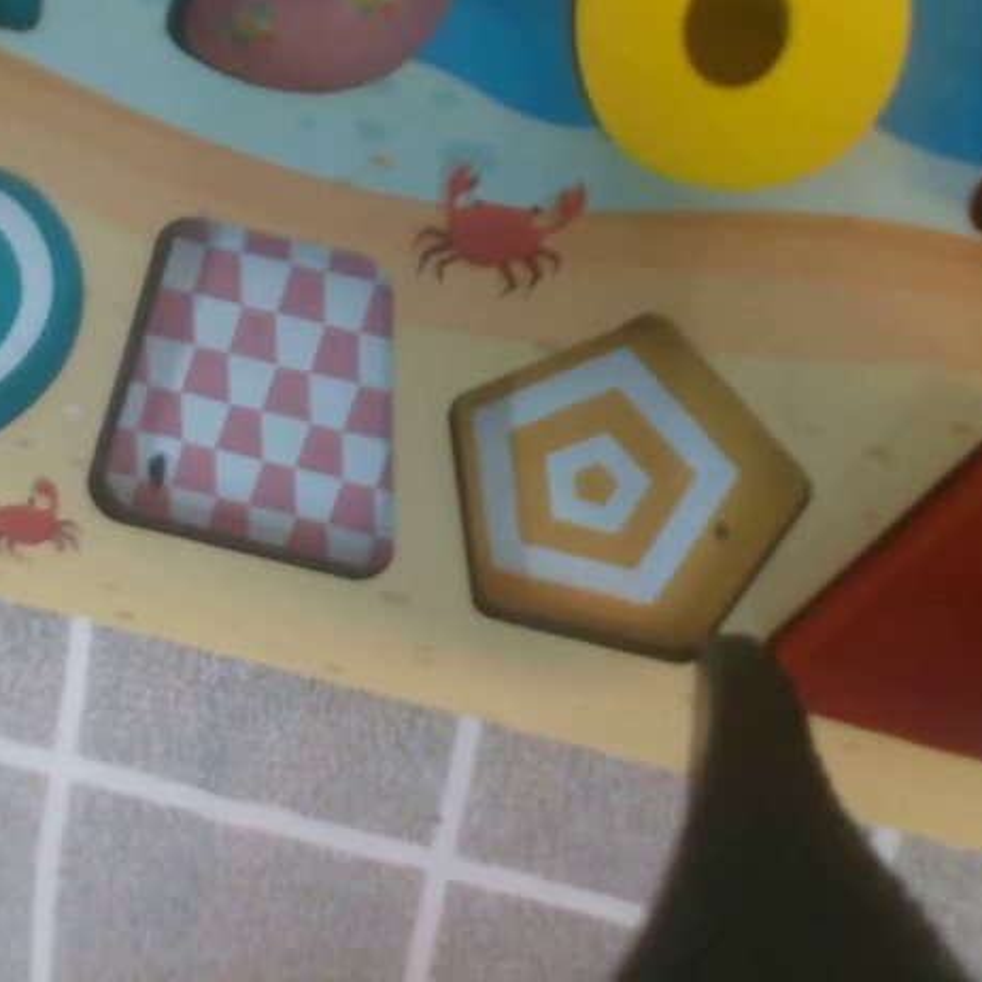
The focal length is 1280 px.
Tell me if the checked cut-out @ (260, 398) would slide into a 6 cm opening without touching the sides. yes
Need depth of the empty pentagon cut-out @ (613, 483) from the camera. Give it in centimeters. 13.5 cm
